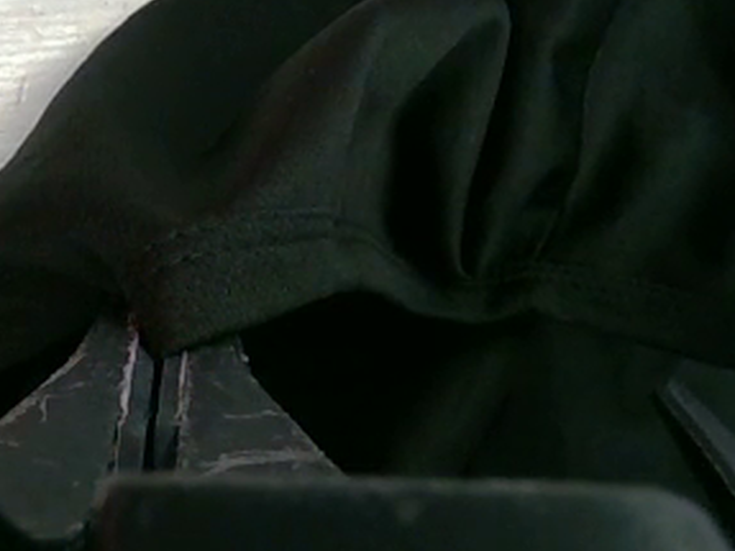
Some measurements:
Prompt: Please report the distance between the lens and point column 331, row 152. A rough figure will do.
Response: About 17 cm.

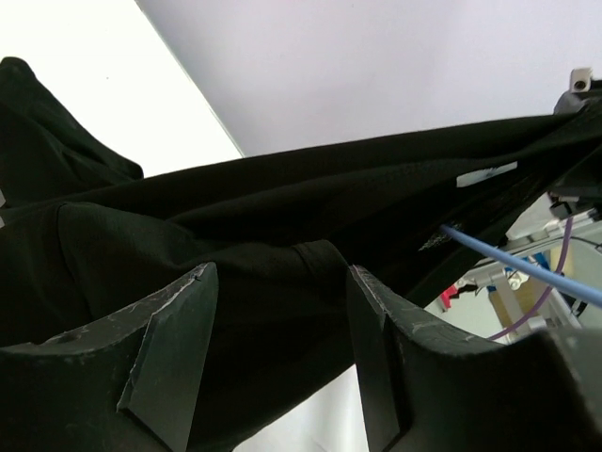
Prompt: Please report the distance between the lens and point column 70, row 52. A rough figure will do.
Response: About 43 cm.

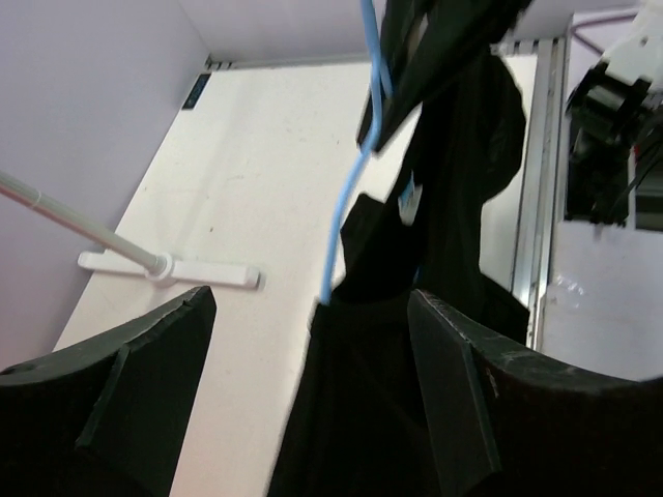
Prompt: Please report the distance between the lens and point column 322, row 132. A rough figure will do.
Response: About 73 cm.

